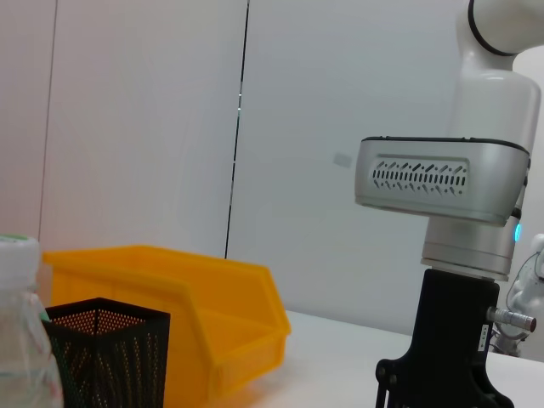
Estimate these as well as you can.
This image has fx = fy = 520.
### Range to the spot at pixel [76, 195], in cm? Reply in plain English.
The distance from the camera to the spot at pixel [76, 195] is 61.1 cm.

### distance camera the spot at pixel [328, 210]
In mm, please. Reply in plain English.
The spot at pixel [328, 210] sits 847 mm from the camera.

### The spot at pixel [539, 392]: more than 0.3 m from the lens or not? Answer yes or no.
yes

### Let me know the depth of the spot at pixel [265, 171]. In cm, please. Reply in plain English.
The range from the camera to the spot at pixel [265, 171] is 89.1 cm.

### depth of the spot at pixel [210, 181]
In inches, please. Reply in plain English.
Looking through the camera, the spot at pixel [210, 181] is about 33.8 in away.

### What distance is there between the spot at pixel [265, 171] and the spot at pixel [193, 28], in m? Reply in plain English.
The distance from the spot at pixel [265, 171] to the spot at pixel [193, 28] is 0.258 m.

